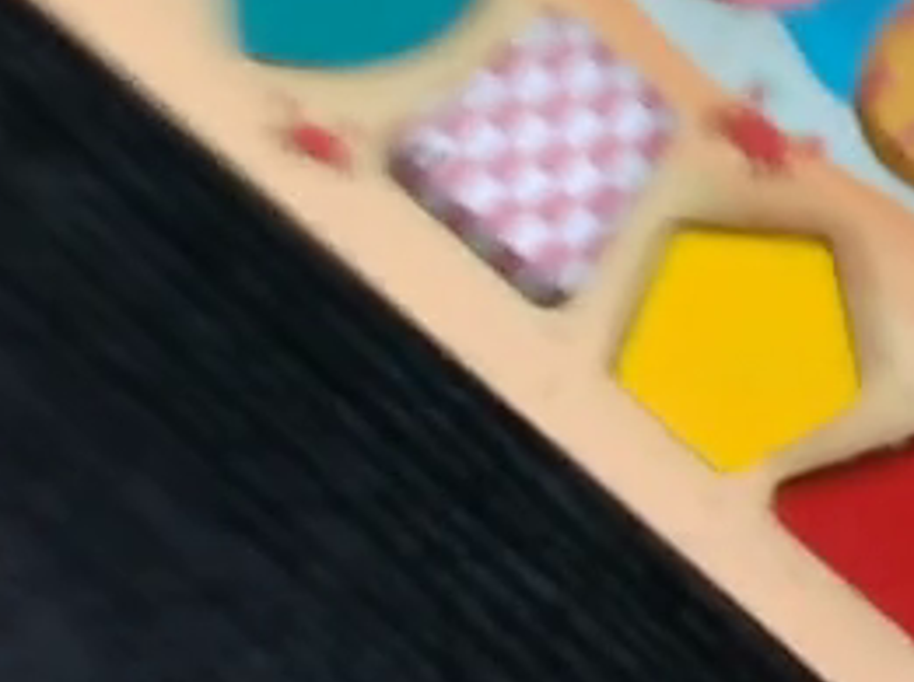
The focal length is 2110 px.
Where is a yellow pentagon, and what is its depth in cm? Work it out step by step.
Location: (733, 358)
Edge pixels: (738, 232), (738, 470)
Size in the image = 470 − 232 = 238 px
Physical size ≈ 3.5 cm
Depth = focal length × physical size / size in the image = 2110 × 3.5 / 238 = 31.0 cm
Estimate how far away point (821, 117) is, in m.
0.307
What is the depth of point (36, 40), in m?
0.297
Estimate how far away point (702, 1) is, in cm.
30.4
